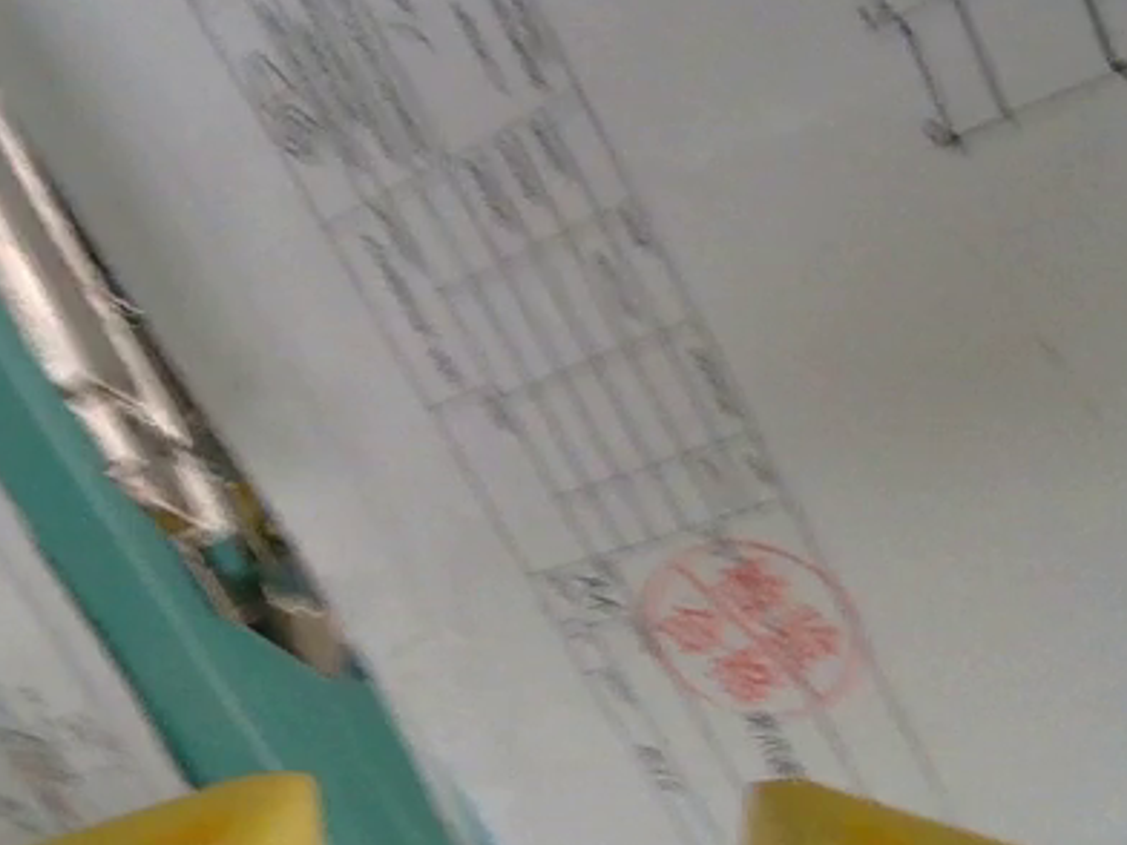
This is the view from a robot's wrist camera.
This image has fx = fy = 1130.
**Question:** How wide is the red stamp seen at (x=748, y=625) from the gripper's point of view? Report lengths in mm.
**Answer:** about 27 millimeters

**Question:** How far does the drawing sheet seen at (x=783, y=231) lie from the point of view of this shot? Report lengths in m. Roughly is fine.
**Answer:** about 0.11 meters

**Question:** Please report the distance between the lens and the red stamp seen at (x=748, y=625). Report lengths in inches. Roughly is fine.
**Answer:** about 5 inches

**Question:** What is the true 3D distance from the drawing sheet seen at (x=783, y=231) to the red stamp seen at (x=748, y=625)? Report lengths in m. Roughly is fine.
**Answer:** about 0.05 meters

